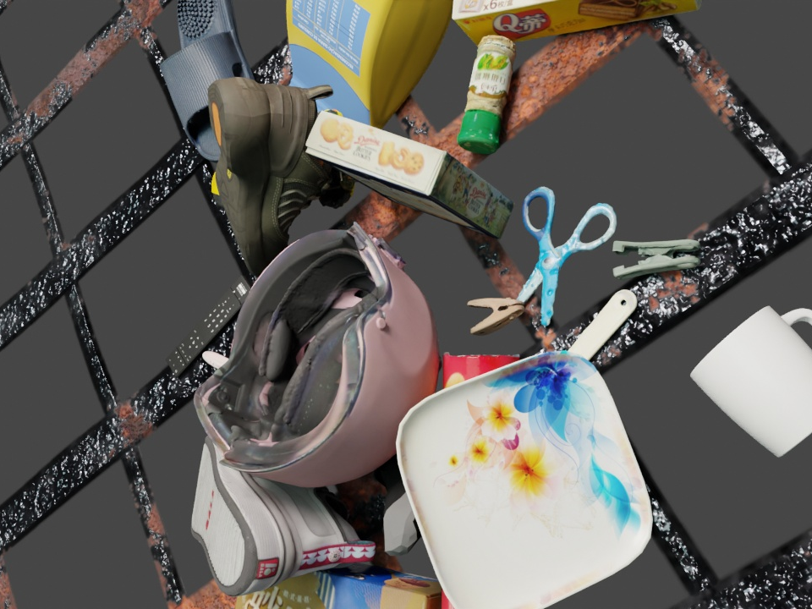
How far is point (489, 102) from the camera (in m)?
0.743
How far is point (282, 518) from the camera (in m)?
0.692
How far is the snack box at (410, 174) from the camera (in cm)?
71.9
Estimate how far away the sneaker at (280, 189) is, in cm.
79.2
